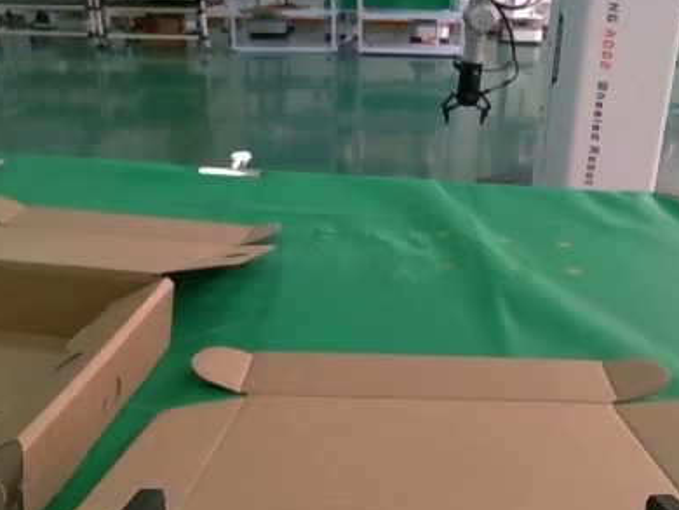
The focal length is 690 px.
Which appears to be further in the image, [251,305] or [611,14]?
[611,14]

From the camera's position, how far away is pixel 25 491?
0.314 metres

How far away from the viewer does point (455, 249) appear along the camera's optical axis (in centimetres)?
60.6

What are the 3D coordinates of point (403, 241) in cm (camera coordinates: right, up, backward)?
(5.9, 1.3, -62.4)

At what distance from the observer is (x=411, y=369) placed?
43.3 centimetres

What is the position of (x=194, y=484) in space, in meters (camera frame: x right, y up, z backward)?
(-0.066, -0.105, -0.321)

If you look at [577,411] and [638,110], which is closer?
[577,411]

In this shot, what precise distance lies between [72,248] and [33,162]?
1.121 feet

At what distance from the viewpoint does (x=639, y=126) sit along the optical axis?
4.806 feet

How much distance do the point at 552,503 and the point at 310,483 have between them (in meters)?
0.109

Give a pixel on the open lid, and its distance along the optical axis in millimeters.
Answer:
(432,463), 334 millimeters

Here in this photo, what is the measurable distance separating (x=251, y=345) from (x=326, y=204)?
270 mm

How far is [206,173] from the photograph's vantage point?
2.605ft

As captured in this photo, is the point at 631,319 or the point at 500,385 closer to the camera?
the point at 500,385

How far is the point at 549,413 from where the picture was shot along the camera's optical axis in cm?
38.3

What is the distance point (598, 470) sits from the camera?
0.323m

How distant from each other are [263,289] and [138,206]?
0.729 ft

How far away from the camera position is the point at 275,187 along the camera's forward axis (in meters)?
0.753
